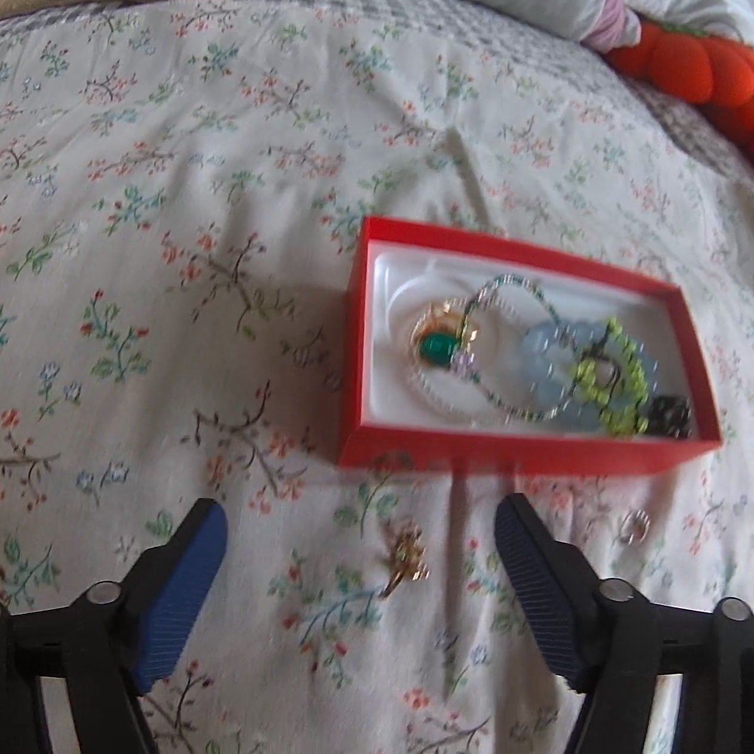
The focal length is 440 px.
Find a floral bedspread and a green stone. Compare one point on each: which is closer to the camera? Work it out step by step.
Floral bedspread: pixel (122, 217), depth: about 20.6 cm
Green stone: pixel (437, 347), depth: about 16.3 cm
Compare the depths: 16.3 < 20.6
Closer: green stone
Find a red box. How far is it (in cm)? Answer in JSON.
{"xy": [371, 442], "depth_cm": 14.8}
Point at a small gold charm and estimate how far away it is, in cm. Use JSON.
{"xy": [408, 566], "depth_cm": 16.9}
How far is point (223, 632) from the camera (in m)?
0.14
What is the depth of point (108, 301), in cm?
18.5
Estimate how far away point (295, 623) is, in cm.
15.0
